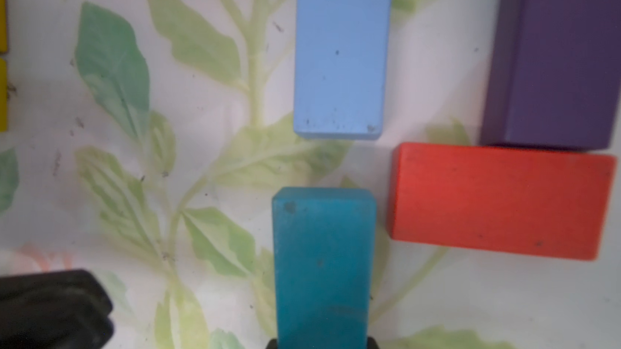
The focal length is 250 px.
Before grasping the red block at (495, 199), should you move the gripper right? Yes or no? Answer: Yes.
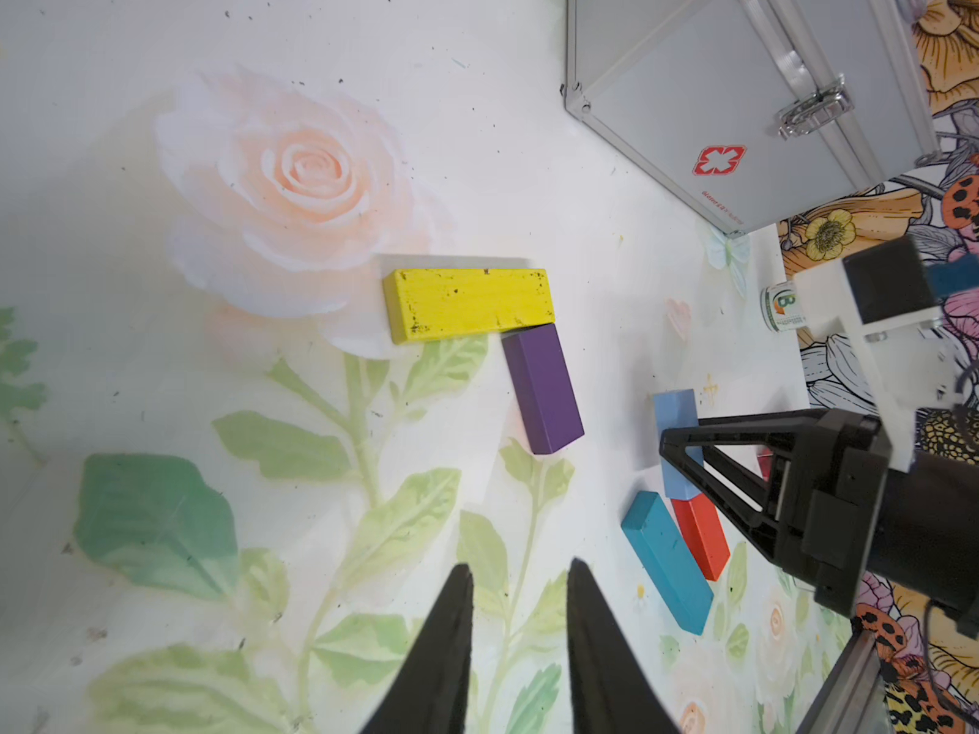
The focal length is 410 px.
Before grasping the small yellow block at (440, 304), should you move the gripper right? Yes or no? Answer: No.
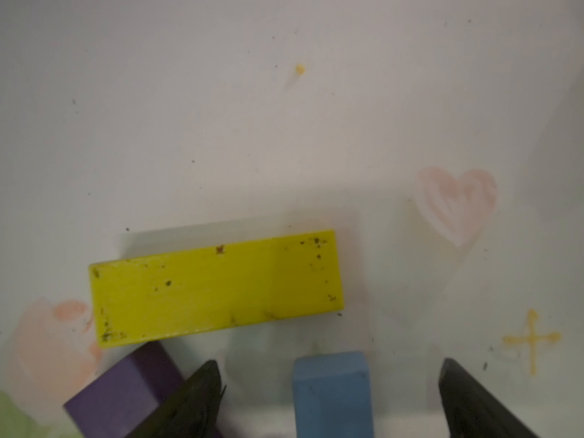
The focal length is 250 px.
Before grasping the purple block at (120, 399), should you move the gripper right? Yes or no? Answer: No.
